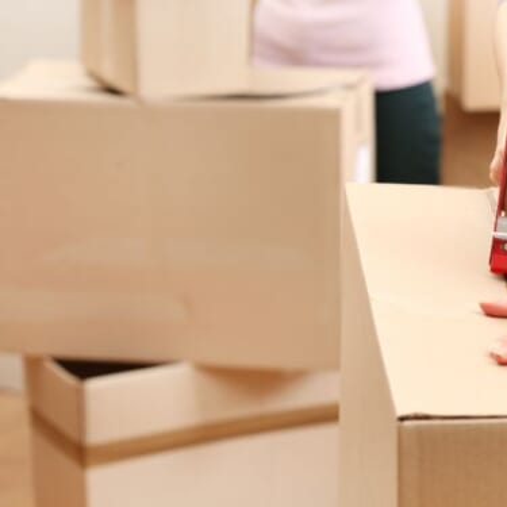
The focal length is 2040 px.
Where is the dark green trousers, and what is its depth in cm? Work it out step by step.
Pixel: (408, 135)
Edges: (407, 88), (410, 181)
Span in pixels = √((410 − 407)² + (181 − 88)²) = 93 px
True span ≈ 13.8 cm
Distance = focal length × true span / span in pixels = 2040 × 13.8 / 93 = 302.7 cm
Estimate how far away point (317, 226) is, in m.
2.55
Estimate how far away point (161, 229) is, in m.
2.54
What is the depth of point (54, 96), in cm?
250.5
